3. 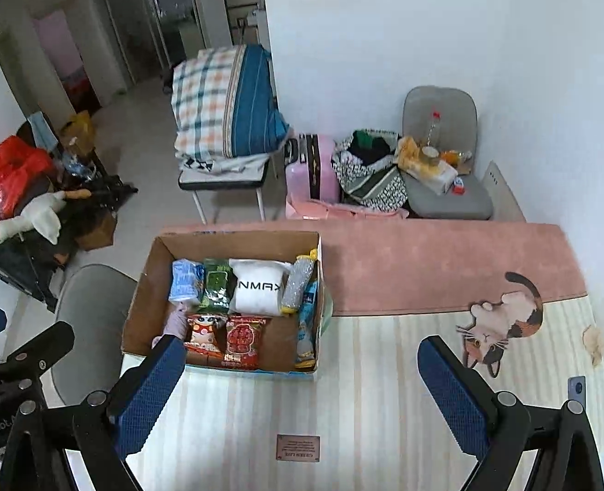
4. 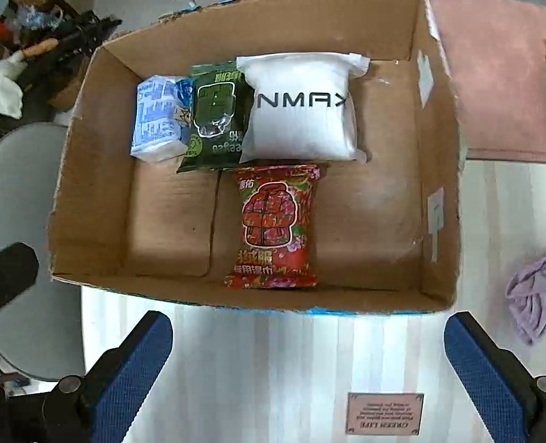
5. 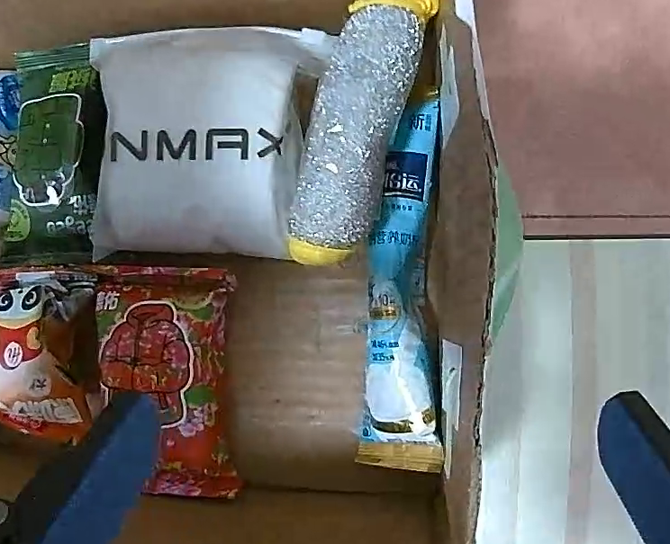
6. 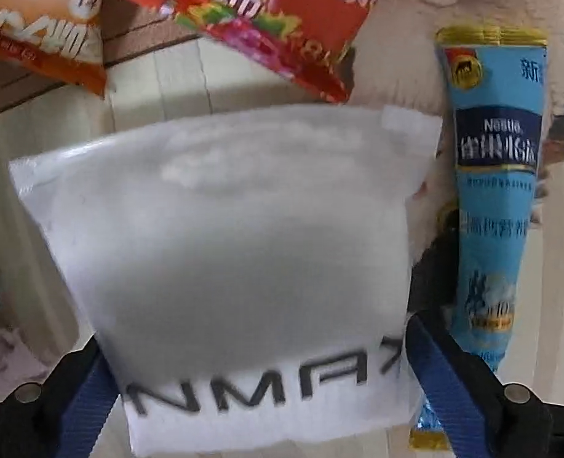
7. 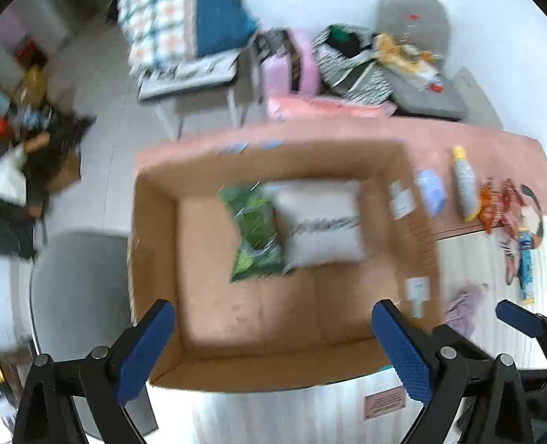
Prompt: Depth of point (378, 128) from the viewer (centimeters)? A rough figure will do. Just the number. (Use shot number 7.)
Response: 39

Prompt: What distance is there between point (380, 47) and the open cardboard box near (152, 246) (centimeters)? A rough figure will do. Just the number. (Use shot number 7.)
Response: 109

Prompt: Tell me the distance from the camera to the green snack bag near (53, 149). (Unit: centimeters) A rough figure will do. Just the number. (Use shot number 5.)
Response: 25

